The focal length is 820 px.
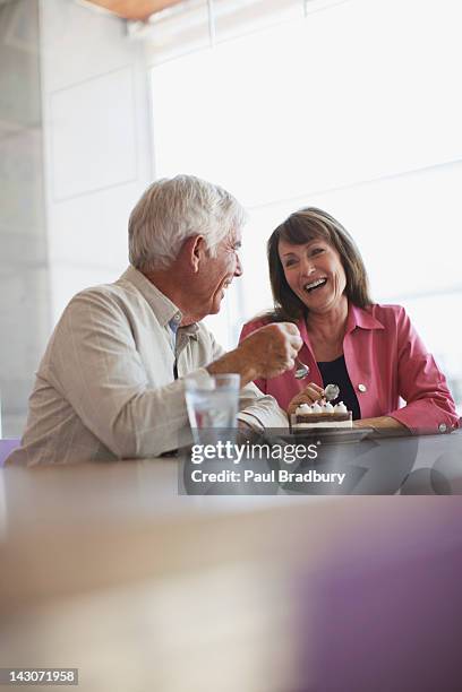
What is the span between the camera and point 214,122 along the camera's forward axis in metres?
4.57

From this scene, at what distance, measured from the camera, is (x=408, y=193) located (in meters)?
3.97

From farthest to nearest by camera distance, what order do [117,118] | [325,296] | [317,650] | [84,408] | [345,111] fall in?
[117,118], [345,111], [325,296], [84,408], [317,650]

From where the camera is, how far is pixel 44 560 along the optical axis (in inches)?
15.1

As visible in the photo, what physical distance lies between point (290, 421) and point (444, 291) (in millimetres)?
2628

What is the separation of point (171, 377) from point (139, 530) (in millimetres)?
1120

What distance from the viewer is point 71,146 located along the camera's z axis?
4855mm

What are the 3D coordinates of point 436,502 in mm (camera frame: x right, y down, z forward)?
(144, 110, 574)

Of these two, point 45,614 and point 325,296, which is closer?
point 45,614

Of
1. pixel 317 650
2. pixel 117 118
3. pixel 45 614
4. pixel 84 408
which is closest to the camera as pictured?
pixel 45 614

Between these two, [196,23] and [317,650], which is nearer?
[317,650]

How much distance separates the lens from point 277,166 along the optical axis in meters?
4.36

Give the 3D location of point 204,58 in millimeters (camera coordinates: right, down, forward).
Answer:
(-152, -1644, 4664)

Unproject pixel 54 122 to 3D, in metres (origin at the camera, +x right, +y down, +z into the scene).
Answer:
(-1.04, -1.33, 4.84)

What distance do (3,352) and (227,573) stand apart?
4565mm

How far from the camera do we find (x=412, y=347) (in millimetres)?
2123

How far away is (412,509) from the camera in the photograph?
1.77 ft

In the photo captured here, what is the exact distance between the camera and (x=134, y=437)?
114 centimetres

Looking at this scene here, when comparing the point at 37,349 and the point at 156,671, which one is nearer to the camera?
the point at 156,671

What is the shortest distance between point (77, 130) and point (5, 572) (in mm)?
4767

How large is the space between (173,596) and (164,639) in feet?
0.09

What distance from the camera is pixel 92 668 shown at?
1.37ft

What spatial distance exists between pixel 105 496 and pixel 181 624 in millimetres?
175
